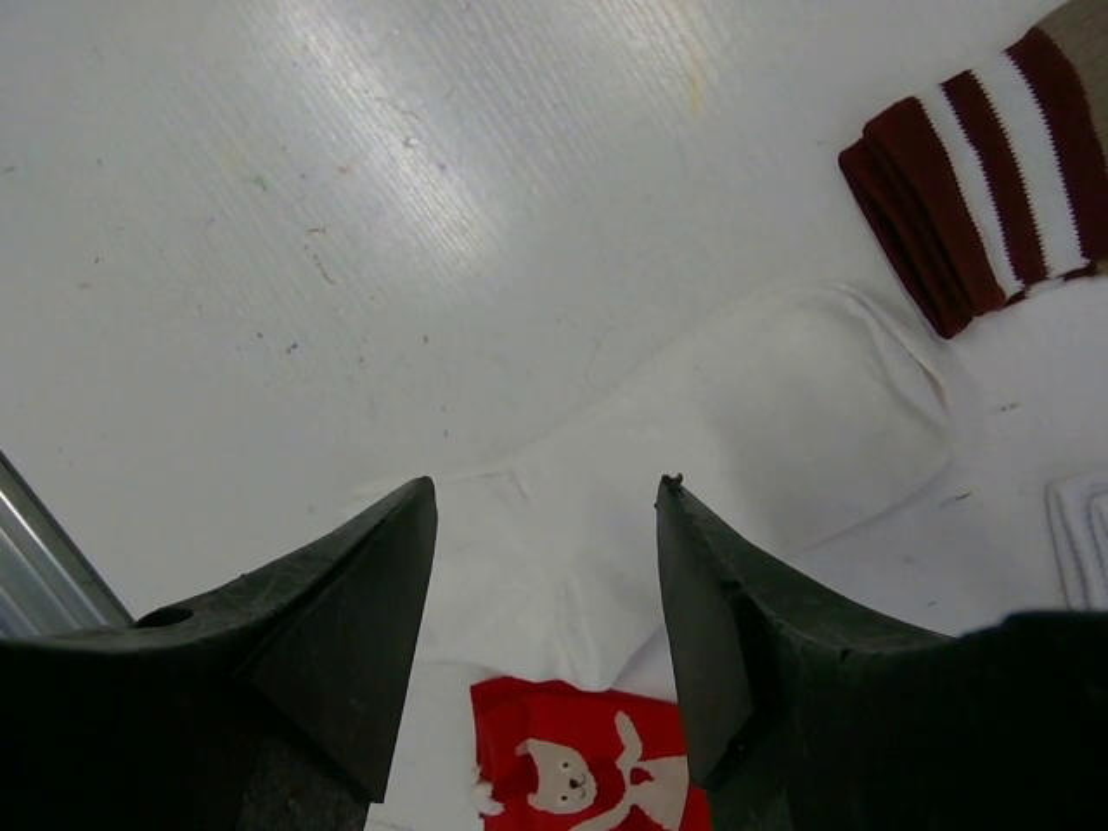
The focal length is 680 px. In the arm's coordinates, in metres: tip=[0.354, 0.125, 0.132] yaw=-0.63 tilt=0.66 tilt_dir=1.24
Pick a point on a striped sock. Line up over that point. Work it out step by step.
Striped sock: at (979, 177)
Where the gripper would land: (627, 385)
Error right in the picture ~ 0.111 m
Error up in the picture ~ 0.074 m
Picture right, in the arm's axes = (cos(yaw), sin(yaw)) = (cos(-0.63), sin(-0.63)) = (0.808, -0.589)
Picture up, in the arm's axes = (-sin(yaw), cos(yaw)) = (0.589, 0.808)
Move = error right * picture right + error up * picture up = 0.111 * (0.808, -0.589) + 0.074 * (0.589, 0.808) = (0.133, -0.006) m
New position = tip + move = (0.354, 0.125) + (0.133, -0.006) = (0.487, 0.119) m
Distance to move = sqrt(0.133**2 + (-0.006)**2) = 0.133 m
Lined up before the move (within 0.02 m)? 0.133 >= 0.02, so no
